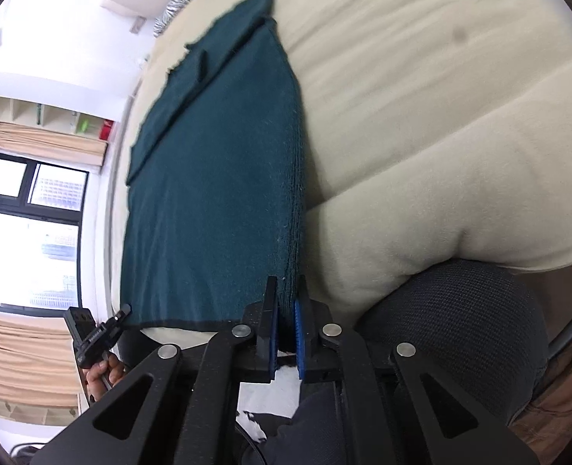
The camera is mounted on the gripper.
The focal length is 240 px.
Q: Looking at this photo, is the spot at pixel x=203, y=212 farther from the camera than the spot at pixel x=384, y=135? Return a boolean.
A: true
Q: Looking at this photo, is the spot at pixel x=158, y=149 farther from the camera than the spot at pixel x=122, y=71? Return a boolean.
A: false
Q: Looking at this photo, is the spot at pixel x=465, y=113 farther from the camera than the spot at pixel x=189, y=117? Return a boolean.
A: false
